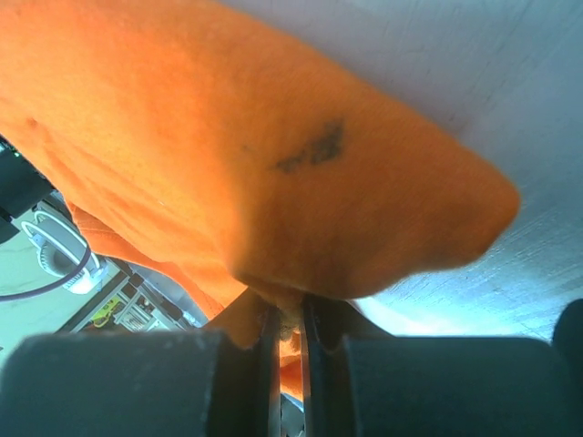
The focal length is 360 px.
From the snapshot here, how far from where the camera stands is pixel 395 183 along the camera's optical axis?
89 mm

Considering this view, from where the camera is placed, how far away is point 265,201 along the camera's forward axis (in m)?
0.105

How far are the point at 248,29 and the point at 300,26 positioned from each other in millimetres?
16

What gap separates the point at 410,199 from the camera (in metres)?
0.089

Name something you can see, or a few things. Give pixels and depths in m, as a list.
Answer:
- orange t-shirt [273,155]: 0.098 m

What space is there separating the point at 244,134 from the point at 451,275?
79 millimetres

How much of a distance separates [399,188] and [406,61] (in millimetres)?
30

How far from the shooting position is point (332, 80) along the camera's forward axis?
85 millimetres

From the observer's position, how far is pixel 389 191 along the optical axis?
90 mm

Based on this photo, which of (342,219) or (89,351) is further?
(342,219)

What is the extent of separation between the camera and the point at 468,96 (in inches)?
2.76

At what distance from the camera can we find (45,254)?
76.8 centimetres

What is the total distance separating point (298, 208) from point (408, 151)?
0.033 m

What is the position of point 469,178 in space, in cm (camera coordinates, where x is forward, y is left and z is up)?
(8.3, -4.2, 0.9)

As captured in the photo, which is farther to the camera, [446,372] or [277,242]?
[277,242]

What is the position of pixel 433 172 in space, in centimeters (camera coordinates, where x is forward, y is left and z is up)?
(8.5, -3.4, 1.1)

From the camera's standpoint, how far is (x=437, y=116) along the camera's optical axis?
0.078 metres
